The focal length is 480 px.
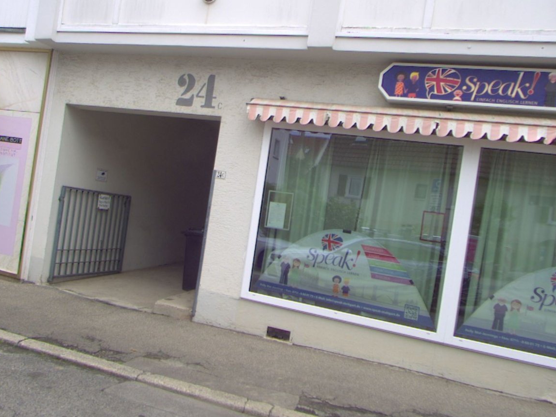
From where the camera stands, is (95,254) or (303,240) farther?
(95,254)

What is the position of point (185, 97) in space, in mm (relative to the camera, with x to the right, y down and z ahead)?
(-1239, -1419, 6361)

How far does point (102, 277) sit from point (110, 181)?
1611mm

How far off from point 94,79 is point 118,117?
137 cm

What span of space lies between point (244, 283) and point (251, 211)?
34.2 inches

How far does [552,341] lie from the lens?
16.5ft

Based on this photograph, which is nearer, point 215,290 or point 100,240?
point 215,290

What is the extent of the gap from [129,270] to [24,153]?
298 centimetres

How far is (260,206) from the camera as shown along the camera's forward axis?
19.5 feet

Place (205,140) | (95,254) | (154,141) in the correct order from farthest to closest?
(205,140)
(154,141)
(95,254)

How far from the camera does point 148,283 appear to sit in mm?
8207

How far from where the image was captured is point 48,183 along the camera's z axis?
691 cm

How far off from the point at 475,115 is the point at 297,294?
9.14 ft

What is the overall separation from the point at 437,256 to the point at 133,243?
5.81m

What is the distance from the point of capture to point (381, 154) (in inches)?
224

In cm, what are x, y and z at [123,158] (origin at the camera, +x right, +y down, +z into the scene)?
(-275, -84, 839)

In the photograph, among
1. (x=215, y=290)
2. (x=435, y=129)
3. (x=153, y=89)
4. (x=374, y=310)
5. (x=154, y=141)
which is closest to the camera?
(x=435, y=129)

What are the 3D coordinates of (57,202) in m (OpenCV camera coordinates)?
(-3.30, -0.08, 6.98)

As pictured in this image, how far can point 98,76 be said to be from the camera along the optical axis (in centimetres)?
678

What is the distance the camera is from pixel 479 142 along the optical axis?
17.4 feet

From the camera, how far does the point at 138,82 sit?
6.58 meters

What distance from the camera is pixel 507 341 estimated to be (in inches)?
201

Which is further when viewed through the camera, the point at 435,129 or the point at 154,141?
the point at 154,141
